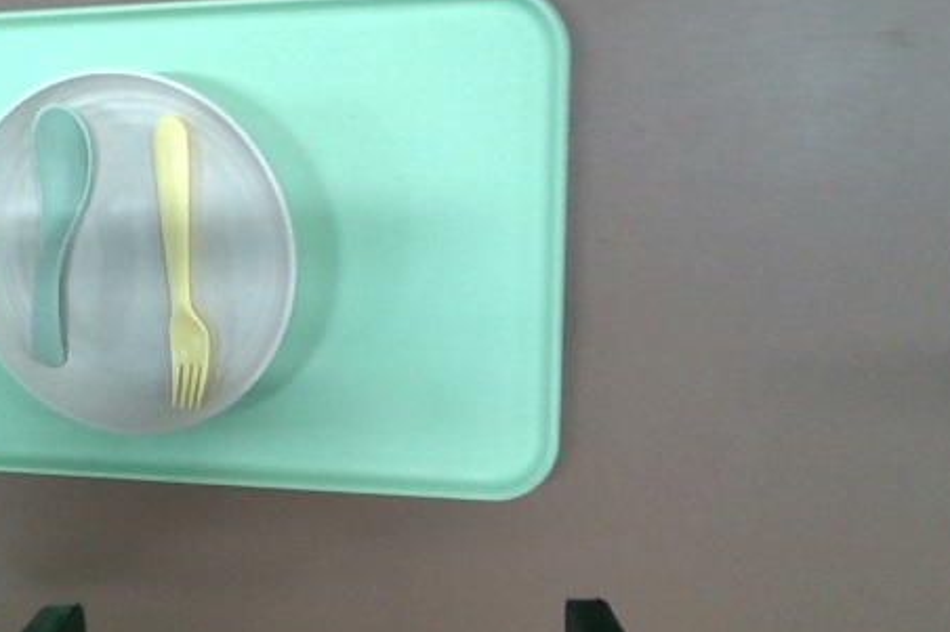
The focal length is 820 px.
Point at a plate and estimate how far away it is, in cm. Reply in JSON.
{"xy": [240, 265], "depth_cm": 44.9}
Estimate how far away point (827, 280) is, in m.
0.40
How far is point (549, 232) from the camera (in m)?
0.42
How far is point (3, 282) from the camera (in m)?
0.47
